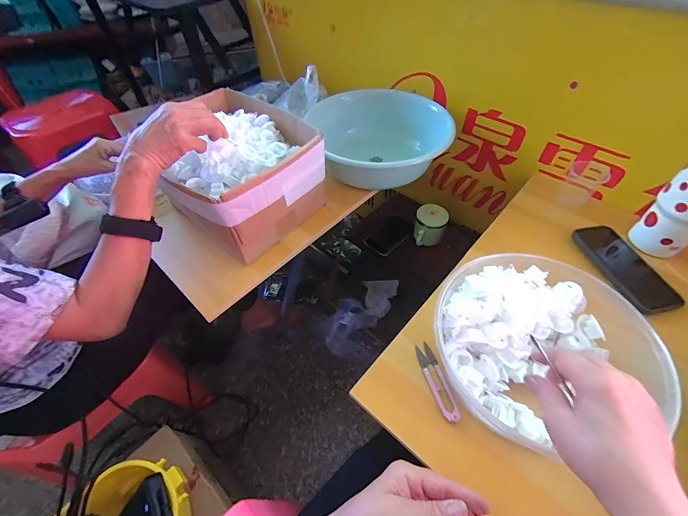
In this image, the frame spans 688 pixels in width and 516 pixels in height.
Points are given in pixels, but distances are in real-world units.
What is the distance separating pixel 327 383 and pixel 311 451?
0.181 meters

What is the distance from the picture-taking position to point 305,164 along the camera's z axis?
50.2cm

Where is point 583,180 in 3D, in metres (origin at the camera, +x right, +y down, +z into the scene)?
(0.456, -0.147, 0.595)

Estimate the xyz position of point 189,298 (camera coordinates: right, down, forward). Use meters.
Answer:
(-0.242, 0.064, 0.492)

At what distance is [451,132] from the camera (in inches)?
23.59

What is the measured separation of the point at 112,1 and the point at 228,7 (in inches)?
25.20

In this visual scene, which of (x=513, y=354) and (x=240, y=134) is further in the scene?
(x=240, y=134)

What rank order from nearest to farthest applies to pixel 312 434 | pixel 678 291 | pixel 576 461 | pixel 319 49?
pixel 576 461 → pixel 678 291 → pixel 312 434 → pixel 319 49

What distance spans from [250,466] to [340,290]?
56.0 cm

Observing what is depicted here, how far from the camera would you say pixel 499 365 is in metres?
0.383

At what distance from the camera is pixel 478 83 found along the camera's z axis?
3.263ft

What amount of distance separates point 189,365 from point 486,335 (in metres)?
0.884

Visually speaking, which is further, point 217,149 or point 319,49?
point 319,49

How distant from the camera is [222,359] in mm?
966

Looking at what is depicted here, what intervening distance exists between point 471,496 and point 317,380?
2.352 feet

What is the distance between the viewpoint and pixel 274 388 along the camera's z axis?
92.1 cm

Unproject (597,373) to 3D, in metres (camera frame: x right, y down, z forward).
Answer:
(0.192, 0.088, 0.237)

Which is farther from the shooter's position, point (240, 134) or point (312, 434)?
point (312, 434)

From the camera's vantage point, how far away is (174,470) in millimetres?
487

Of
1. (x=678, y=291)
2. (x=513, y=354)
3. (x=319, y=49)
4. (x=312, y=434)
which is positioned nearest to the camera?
(x=513, y=354)

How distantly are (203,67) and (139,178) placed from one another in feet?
3.061

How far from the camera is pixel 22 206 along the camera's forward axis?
583mm

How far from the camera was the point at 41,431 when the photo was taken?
21.55 inches
